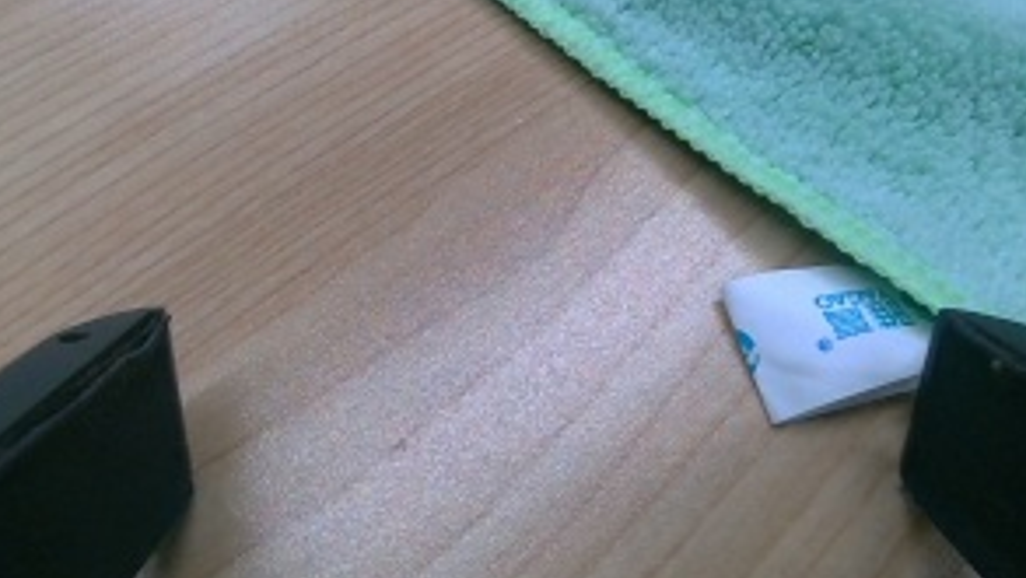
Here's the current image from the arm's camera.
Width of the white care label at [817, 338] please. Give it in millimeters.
24 millimeters

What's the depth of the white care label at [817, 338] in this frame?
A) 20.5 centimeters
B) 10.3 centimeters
B)

